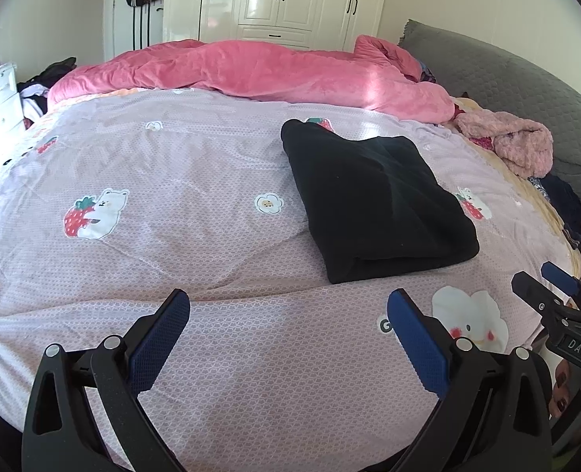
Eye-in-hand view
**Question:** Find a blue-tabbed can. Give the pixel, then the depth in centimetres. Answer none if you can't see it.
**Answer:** none

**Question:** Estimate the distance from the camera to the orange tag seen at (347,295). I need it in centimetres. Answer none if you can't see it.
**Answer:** none

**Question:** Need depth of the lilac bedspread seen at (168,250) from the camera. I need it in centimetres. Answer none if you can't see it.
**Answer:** 21

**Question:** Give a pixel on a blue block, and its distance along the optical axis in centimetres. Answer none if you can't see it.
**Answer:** none

